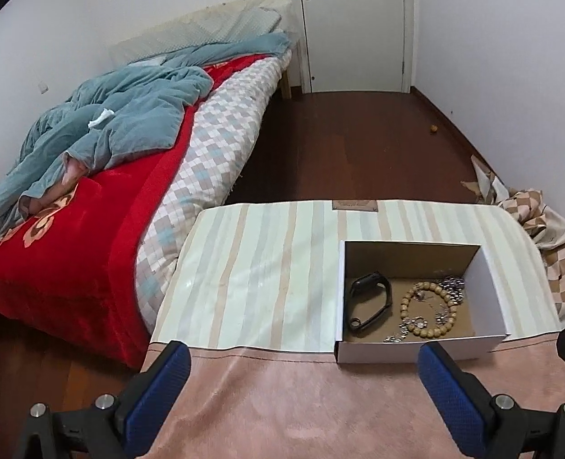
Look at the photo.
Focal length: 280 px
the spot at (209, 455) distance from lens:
8.3 in.
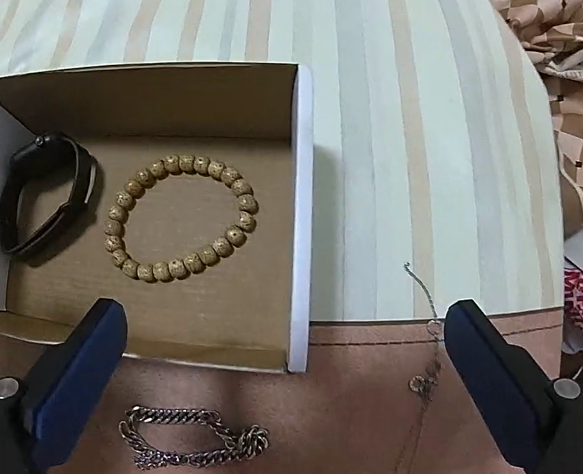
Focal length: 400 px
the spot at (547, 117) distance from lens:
9.1 in.
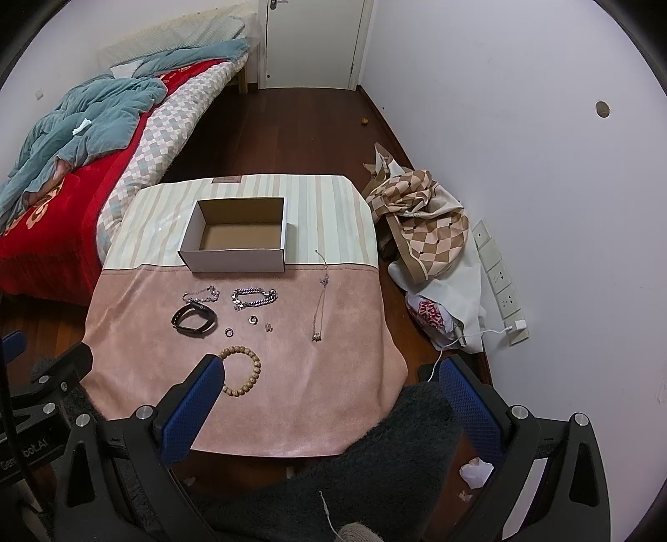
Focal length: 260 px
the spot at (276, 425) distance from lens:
12.9 in.
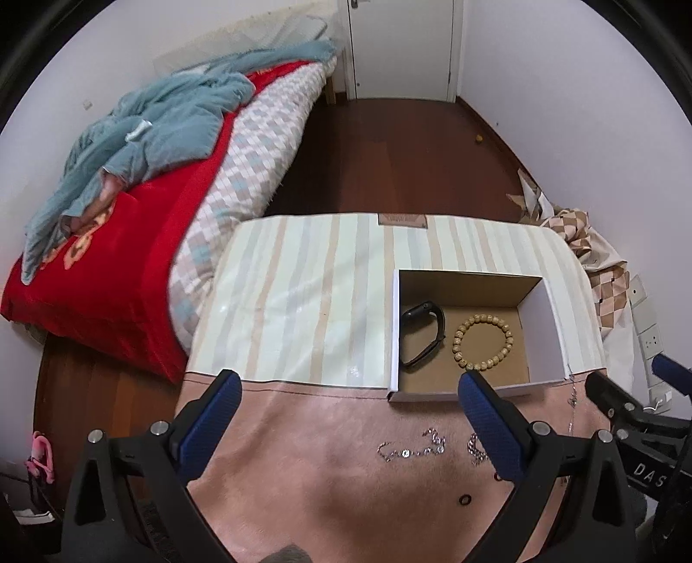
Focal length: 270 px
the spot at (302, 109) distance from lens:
29.1 in.
